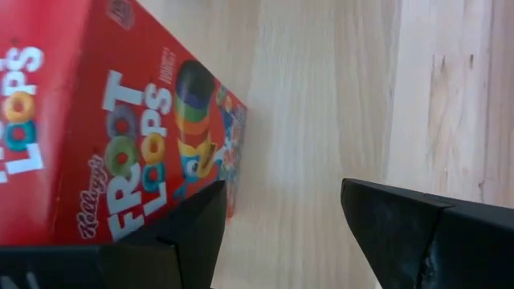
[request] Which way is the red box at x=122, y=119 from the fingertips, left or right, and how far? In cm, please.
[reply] left by 4.5 cm
